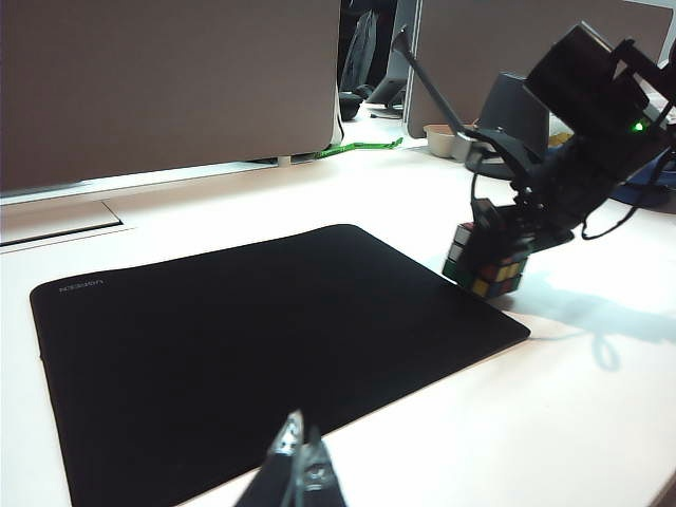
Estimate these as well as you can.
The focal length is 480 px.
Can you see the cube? Yes
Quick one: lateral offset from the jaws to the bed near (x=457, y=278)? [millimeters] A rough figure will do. I don't see any bed in this image.
